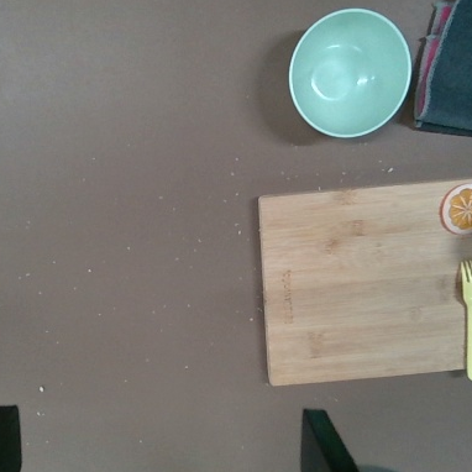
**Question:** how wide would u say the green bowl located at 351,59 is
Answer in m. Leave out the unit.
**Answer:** 0.116

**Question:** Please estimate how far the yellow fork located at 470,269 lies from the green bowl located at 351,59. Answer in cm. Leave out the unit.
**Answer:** 27.6

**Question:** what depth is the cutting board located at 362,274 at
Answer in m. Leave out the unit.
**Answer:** 0.556

